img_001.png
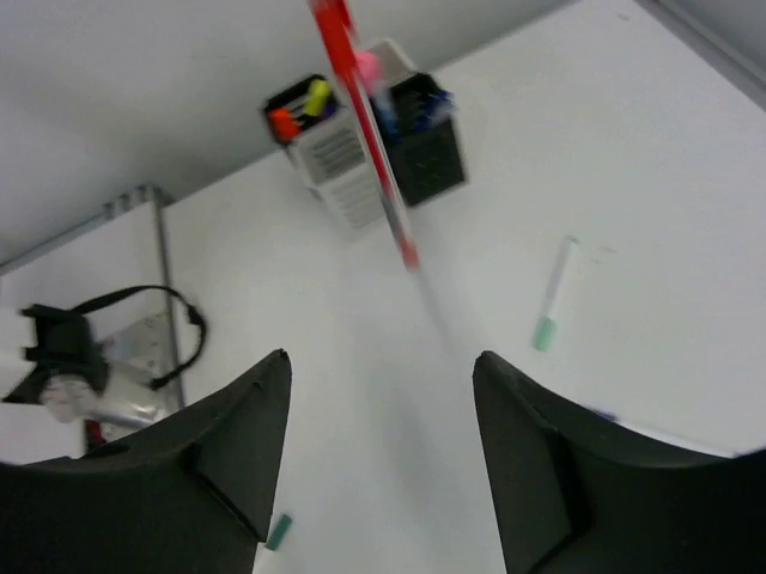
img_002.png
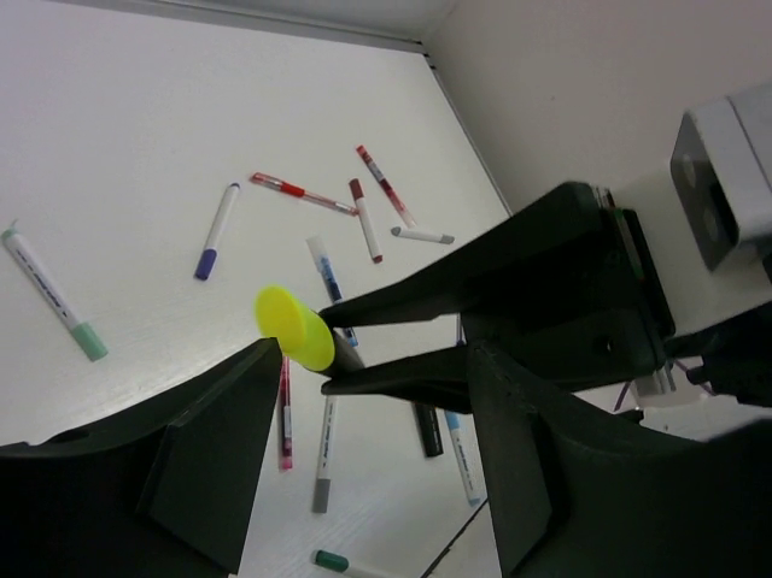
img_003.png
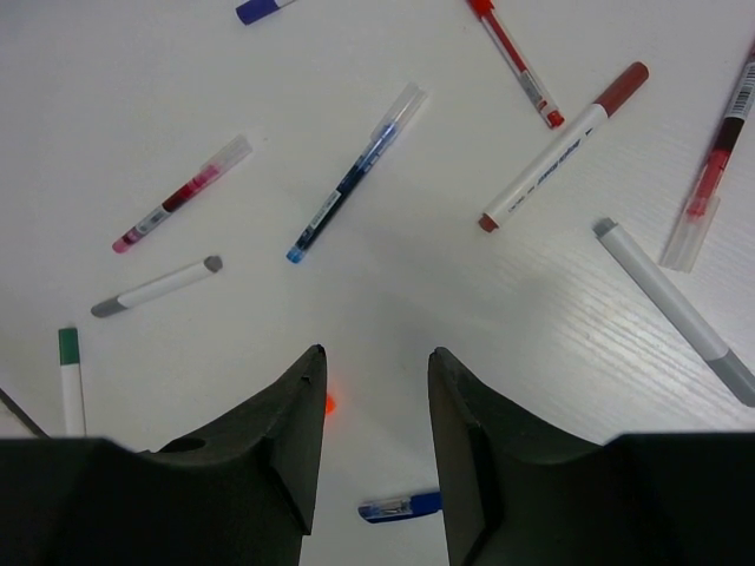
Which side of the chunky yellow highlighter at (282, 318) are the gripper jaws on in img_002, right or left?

Right

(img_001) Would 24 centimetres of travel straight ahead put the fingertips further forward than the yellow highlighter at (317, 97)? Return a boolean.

False

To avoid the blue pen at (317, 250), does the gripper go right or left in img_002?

Right

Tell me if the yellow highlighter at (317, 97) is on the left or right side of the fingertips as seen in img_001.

Left

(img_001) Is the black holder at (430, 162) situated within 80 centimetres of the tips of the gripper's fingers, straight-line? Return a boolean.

True

